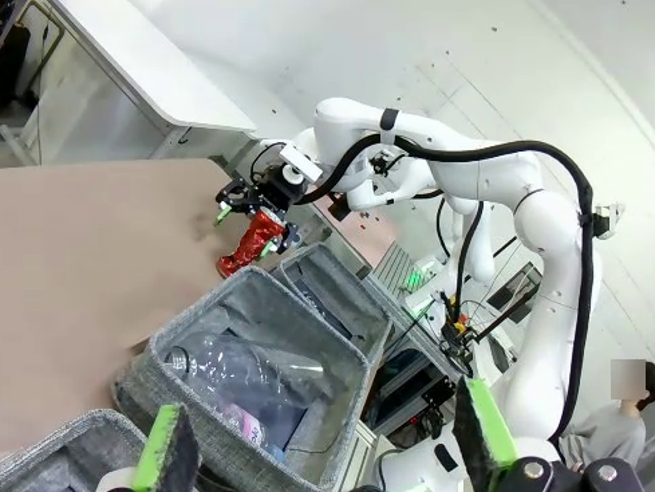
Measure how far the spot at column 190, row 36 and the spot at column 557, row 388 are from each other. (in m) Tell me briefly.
Roughly 2.09 m in a straight line.
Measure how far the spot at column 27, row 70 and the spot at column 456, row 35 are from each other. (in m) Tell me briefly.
Roughly 2.65 m in a straight line.
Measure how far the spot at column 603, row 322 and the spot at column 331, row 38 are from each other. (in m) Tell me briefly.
Roughly 2.82 m in a straight line.
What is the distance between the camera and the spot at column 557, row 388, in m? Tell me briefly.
It's about 0.72 m away.
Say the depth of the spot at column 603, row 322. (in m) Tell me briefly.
The depth is 3.12 m.
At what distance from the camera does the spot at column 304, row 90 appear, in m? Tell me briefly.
I'd estimate 3.38 m.
